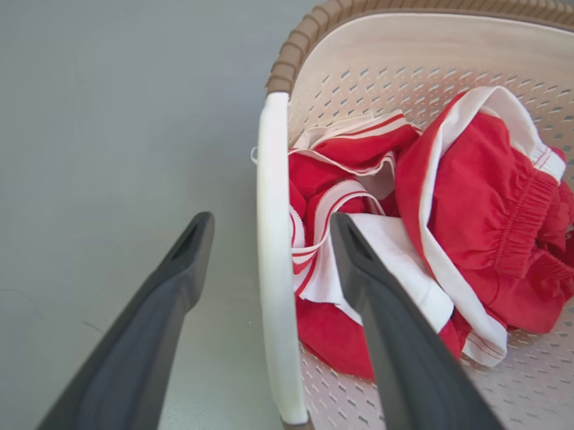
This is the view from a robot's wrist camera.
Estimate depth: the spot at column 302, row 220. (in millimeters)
197 millimeters.

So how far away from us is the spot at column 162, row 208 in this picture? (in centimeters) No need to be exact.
24 centimeters.

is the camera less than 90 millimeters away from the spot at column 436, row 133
Nope.

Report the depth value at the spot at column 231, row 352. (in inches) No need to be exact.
9 inches.

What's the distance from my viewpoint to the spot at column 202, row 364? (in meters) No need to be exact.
0.23 meters.

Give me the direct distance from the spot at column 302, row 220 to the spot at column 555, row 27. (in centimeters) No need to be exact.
18 centimeters.

